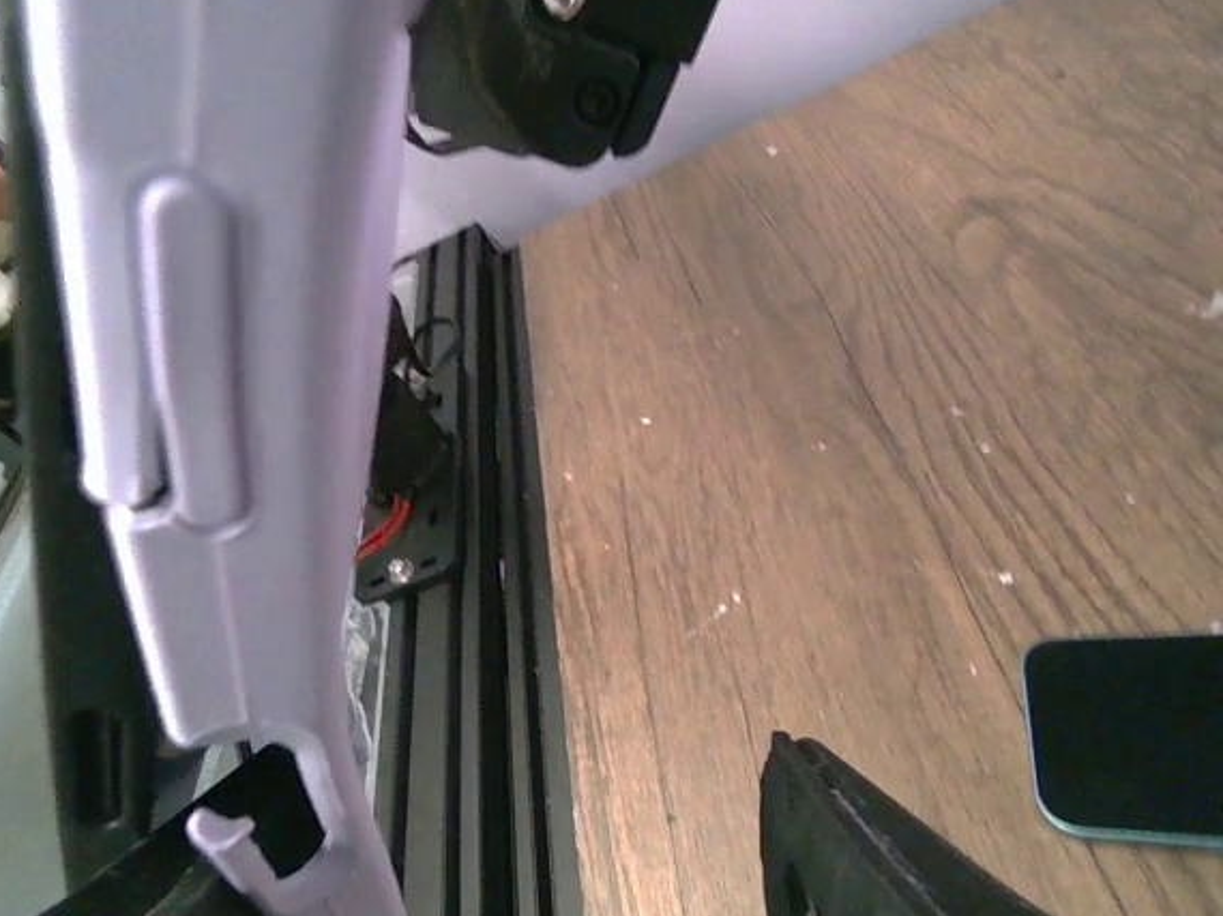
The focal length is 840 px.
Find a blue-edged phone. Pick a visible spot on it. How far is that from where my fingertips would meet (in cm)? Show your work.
Where the fingertips would meet: at (546, 789), depth: about 9.5 cm
Blue-edged phone: at (1125, 711), depth: about 27.7 cm
Ahead = object depth - fingertip depth = 27.7 - 9.5 = 18.2 cm
Right of the fingertips: about 19.7 cm
Down from the fingertips: about 4.1 cm
Distance = sqrt(ahead^2 + right^2 + down^2) = sqrt(18.2^2 + 19.7^2 + 4.1^2) = 27.1 cm
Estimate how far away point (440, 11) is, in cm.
12.7
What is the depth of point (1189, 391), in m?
0.344
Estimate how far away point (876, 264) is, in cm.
48.0
